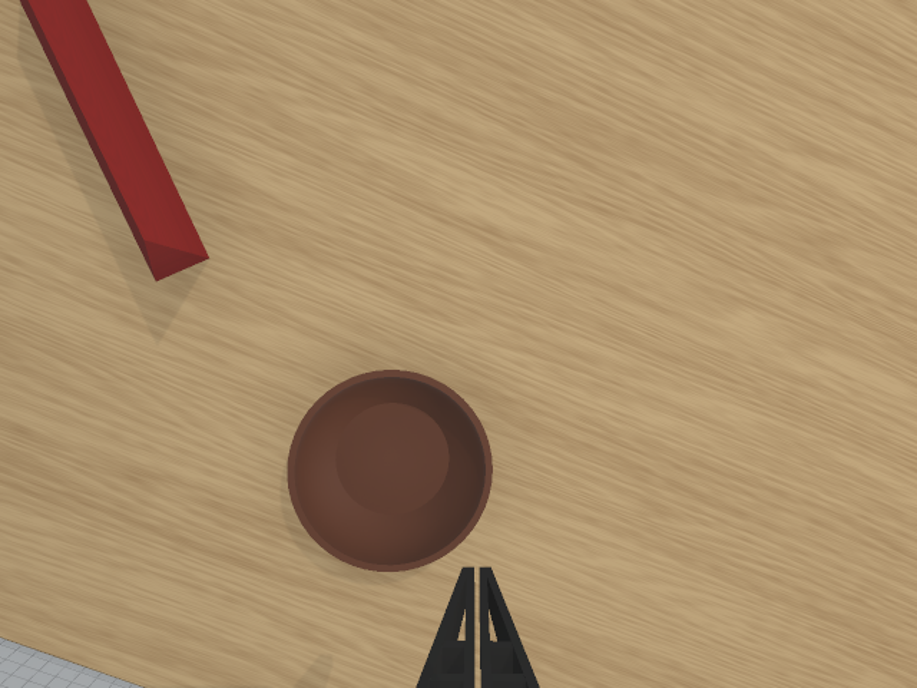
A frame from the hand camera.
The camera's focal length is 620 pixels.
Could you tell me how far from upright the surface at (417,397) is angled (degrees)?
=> 44
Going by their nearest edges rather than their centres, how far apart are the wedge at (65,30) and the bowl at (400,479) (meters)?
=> 0.085
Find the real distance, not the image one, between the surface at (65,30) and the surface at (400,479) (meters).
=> 0.234
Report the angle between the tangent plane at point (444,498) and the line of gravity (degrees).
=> 47
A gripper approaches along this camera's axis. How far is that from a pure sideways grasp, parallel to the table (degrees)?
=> 85
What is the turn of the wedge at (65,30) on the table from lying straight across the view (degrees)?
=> 66
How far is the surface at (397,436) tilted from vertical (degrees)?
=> 90
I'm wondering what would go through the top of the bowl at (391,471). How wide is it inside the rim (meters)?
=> 0.086
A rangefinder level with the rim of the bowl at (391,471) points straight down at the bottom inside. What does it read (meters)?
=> 0.025
